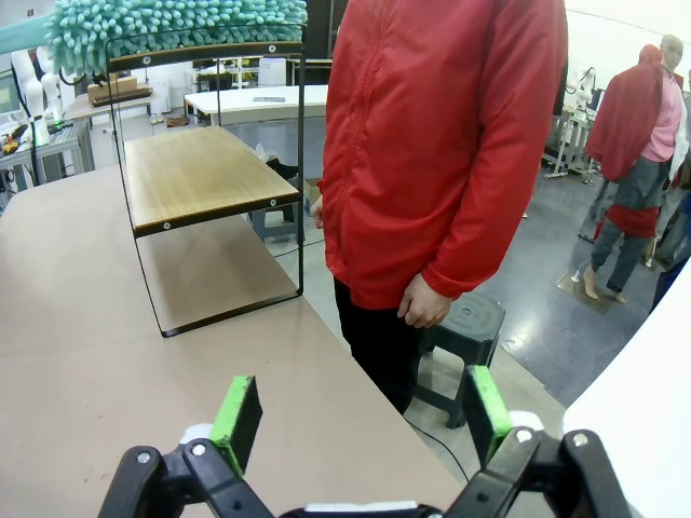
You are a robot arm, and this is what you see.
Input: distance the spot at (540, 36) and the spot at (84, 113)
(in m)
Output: 2.248 metres
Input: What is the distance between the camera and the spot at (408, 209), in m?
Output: 0.583 metres
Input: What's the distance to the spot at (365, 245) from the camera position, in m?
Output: 0.639 metres
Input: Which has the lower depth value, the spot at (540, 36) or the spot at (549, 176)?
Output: the spot at (540, 36)
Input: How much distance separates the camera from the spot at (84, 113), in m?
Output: 1.715 metres
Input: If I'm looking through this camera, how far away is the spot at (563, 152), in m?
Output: 4.196 metres
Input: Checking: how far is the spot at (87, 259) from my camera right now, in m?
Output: 0.599 metres
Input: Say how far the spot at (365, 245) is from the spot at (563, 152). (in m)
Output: 4.680 metres
